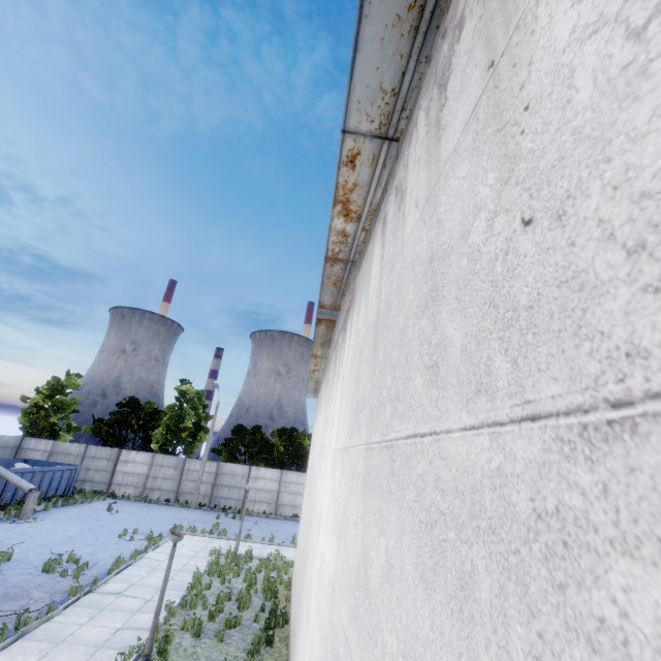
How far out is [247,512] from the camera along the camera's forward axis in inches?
1096

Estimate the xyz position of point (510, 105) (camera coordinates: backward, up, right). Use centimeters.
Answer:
(-116, 79, 63)

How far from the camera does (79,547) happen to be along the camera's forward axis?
15219 millimetres

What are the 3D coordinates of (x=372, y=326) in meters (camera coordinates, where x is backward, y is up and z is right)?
(-3.33, 0.04, 0.42)

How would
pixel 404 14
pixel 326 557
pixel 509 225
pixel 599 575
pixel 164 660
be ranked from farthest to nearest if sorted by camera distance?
pixel 164 660, pixel 326 557, pixel 404 14, pixel 509 225, pixel 599 575

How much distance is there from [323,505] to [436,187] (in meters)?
5.20

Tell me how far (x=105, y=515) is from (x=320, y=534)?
23494mm

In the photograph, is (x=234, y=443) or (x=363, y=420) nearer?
(x=363, y=420)

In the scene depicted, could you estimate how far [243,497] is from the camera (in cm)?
2923

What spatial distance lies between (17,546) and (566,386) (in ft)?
71.2

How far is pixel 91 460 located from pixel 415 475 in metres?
36.5

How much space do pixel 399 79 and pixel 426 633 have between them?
356 cm

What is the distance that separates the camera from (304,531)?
10133 mm

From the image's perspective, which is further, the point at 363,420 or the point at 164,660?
the point at 164,660

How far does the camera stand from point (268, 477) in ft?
98.3

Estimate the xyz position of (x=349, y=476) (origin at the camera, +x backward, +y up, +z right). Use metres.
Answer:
(-3.35, -1.48, 0.19)

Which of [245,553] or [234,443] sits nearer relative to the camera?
[245,553]

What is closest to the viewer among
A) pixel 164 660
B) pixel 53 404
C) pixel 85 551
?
pixel 164 660

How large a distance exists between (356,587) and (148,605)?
12744 millimetres

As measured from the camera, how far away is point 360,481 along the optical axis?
275cm

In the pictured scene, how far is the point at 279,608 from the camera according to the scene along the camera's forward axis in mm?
11844

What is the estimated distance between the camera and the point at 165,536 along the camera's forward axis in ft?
61.5

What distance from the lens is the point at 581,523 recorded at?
0.63m
